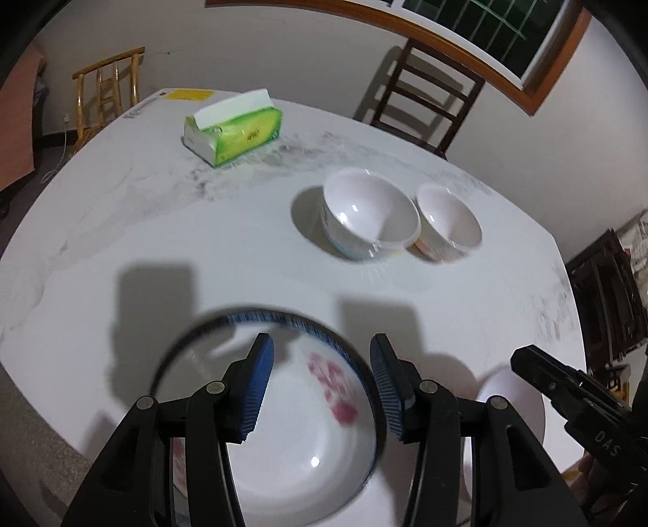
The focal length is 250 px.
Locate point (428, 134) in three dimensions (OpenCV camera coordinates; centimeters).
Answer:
(49.8, -66.3, 96.2)

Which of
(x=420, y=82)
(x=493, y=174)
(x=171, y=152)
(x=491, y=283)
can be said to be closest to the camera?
(x=171, y=152)

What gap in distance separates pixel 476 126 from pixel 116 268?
1.346m

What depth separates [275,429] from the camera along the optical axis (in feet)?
0.588

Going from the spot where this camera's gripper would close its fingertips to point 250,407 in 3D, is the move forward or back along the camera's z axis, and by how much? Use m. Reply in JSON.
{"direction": "back", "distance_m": 0.056}

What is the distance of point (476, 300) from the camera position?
319 millimetres

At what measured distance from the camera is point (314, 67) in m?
0.771

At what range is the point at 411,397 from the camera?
7.2cm

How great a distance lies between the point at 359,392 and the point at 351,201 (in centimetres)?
22.2

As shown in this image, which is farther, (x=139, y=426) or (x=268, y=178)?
(x=268, y=178)

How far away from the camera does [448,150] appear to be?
3.282 ft

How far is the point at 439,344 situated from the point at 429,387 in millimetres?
223

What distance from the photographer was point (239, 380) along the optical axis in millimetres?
81

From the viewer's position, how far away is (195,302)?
0.729 ft

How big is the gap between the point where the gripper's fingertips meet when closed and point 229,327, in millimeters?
101

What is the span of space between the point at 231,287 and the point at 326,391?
136 millimetres

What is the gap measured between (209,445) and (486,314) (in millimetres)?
378

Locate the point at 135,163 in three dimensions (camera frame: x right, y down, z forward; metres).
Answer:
(-0.302, -0.180, 0.287)

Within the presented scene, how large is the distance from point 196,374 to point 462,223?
38.7 cm

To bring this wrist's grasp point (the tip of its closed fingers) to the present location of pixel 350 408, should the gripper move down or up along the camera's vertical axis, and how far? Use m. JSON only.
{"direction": "down", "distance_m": 0.075}

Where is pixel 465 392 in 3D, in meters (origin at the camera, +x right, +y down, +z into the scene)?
(0.174, 0.142, 0.244)

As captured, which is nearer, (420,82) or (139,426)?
(139,426)

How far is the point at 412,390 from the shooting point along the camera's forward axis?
0.246 feet

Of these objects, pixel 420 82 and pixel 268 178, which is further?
pixel 420 82

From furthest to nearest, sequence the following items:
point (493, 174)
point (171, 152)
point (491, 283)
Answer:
point (493, 174)
point (491, 283)
point (171, 152)

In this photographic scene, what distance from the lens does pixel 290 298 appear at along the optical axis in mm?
251

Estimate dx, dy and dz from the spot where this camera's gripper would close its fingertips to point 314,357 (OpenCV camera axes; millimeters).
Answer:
(-7, 32, 67)
